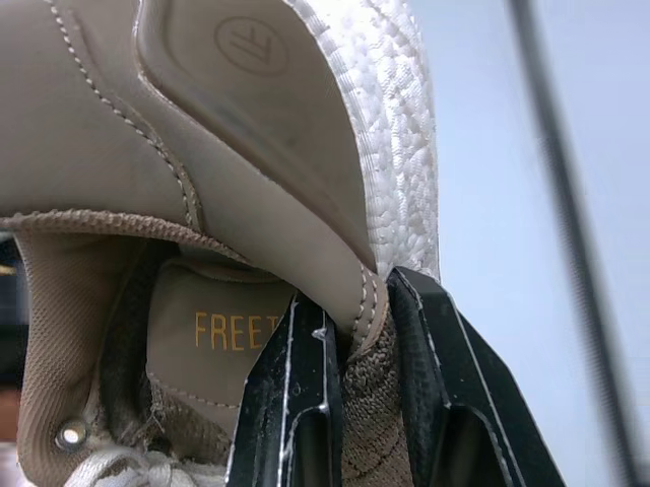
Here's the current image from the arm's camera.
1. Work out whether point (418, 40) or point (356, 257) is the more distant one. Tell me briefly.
Point (418, 40) lies farther out.
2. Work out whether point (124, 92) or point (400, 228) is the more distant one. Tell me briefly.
Point (400, 228) lies farther out.
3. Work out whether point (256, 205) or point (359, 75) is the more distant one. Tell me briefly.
Point (359, 75) lies farther out.
